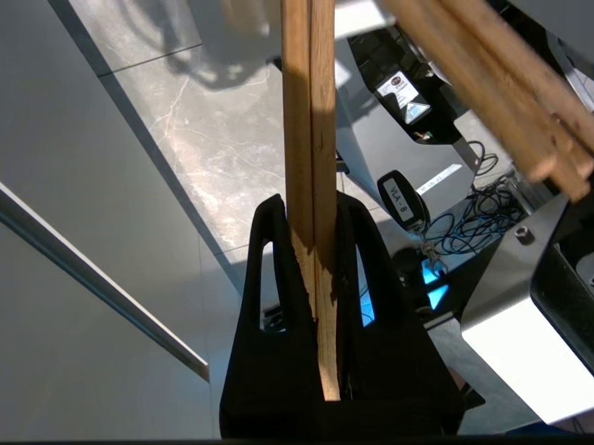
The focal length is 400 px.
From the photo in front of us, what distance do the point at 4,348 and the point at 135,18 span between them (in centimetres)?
57.3

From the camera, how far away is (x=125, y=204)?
1.975 ft

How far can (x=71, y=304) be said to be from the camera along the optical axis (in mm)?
399

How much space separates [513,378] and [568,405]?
0.053 metres

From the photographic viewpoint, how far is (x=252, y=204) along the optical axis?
3.356 feet

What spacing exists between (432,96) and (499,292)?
1.336ft

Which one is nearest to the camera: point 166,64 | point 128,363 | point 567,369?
point 567,369

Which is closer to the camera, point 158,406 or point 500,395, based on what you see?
point 500,395

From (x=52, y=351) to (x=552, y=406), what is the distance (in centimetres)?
41.8

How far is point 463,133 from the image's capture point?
0.654 meters

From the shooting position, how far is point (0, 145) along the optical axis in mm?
366

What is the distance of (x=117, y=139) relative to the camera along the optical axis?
2.122 feet

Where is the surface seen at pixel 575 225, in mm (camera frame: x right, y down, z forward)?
(178, 2, 262)

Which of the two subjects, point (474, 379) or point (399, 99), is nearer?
point (474, 379)

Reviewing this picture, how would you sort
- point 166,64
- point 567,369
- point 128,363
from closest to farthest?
1. point 567,369
2. point 128,363
3. point 166,64

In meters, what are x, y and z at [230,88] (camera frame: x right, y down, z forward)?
(-0.133, -0.266, 0.796)

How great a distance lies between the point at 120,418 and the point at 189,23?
62.1 centimetres

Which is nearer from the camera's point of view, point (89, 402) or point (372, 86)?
point (89, 402)

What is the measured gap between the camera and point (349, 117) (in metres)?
0.586

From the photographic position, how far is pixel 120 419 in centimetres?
41.7

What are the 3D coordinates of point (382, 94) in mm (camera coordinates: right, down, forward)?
(120, -183, 577)

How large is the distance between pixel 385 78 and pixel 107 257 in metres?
0.444

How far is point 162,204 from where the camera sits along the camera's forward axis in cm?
76.2
